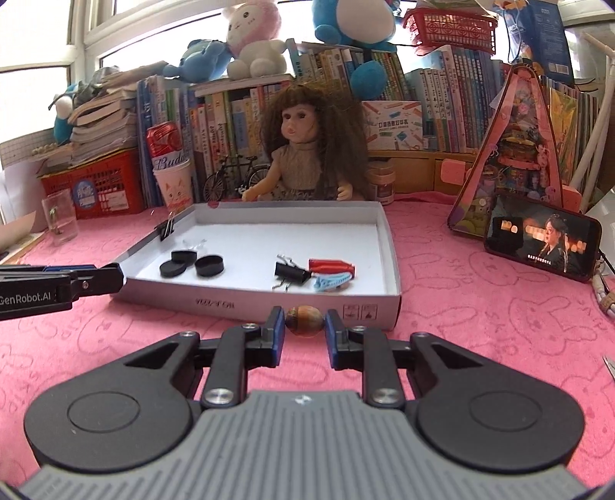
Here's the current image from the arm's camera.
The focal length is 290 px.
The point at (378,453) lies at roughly 4 cm from the camera.
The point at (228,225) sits 44 cm from the camera.
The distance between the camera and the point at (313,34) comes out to 47 cm.
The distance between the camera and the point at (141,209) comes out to 58 cm.
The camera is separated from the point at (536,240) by 27 cm.
